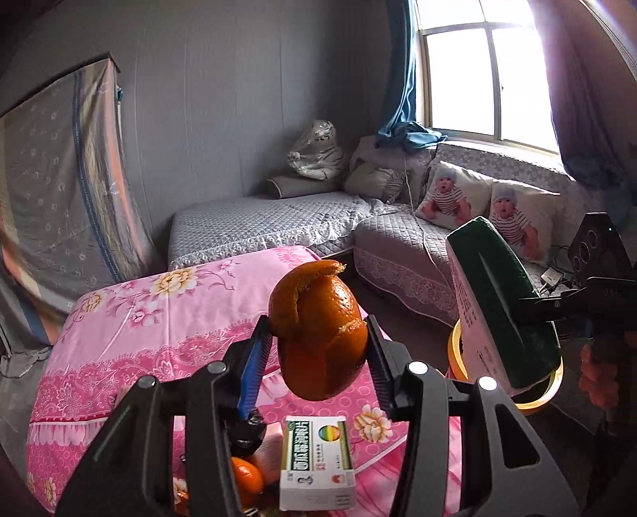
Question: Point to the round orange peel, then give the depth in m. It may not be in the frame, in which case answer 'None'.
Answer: (x=317, y=334), 0.095 metres

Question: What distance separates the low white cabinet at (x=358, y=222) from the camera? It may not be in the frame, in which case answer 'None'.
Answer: None

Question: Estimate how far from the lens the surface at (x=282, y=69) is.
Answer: About 1.609 metres.

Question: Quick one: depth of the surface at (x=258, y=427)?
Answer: Roughly 0.190 metres from the viewpoint.

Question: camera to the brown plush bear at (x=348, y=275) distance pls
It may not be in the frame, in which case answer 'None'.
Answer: None

